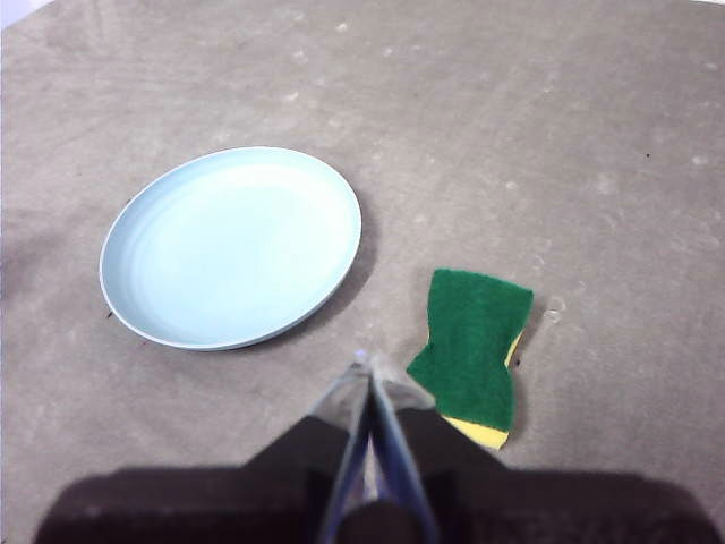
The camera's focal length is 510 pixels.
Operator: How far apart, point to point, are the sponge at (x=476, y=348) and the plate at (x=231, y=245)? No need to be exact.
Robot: 217 mm
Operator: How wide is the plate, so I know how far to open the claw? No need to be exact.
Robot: 198 mm
